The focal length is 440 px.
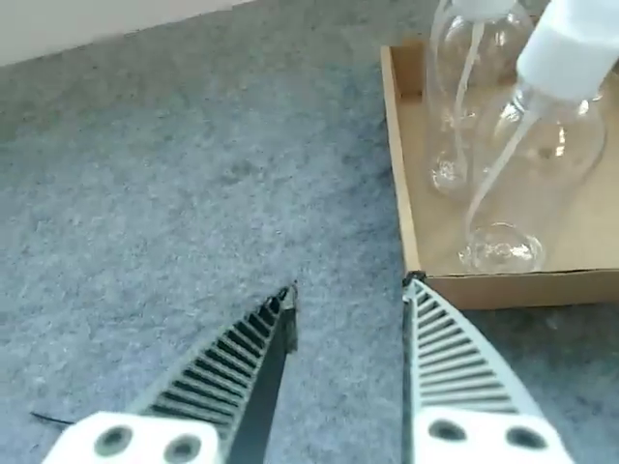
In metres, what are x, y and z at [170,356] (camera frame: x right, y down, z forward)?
(-0.072, 0.066, 0.230)

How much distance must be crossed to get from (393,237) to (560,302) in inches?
3.27

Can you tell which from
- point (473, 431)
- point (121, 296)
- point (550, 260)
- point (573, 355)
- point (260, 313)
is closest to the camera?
point (473, 431)

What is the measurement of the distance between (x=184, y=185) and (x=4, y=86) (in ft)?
0.860

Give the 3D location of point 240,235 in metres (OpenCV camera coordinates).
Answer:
(-0.041, 0.003, 0.261)

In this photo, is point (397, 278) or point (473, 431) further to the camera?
point (397, 278)

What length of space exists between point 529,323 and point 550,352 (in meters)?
0.014

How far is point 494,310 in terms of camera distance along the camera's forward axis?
204 mm

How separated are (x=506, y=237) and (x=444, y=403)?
0.157 m

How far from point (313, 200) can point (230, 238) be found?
55 millimetres

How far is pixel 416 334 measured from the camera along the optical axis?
10.5 cm

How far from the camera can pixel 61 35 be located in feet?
1.357

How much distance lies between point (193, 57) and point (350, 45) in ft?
0.438

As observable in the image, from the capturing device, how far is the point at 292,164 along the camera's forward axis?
28.1 centimetres

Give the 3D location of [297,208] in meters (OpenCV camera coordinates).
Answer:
(-0.007, -0.014, 0.262)

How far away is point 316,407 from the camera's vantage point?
0.655 ft

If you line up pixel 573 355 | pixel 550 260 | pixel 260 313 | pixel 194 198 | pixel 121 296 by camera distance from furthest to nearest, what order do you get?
pixel 194 198, pixel 121 296, pixel 550 260, pixel 573 355, pixel 260 313

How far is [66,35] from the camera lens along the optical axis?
1.357 feet

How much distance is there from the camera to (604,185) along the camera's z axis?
0.730 feet

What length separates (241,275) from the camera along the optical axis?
0.808 ft

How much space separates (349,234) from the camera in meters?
0.244

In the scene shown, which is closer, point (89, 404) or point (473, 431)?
point (473, 431)

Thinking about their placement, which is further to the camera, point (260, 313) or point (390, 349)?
point (390, 349)
